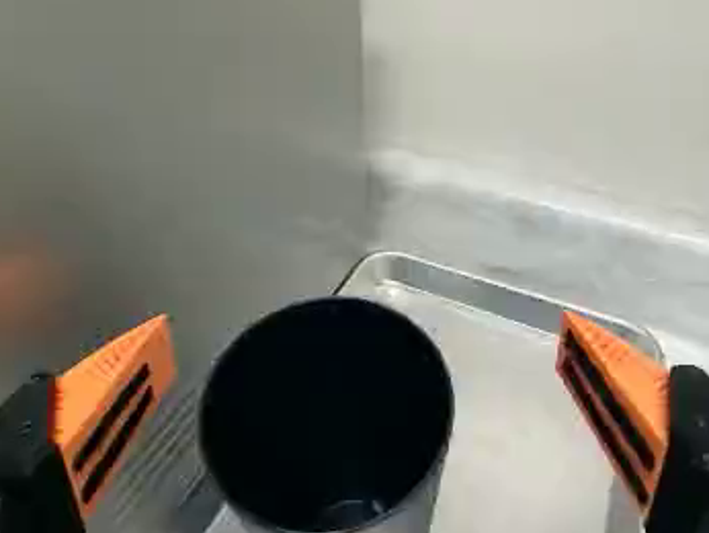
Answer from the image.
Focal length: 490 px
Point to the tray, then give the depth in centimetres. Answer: (525, 421), 34.8 cm
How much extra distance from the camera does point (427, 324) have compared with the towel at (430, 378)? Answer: I can't tell, because I don't see any towel.
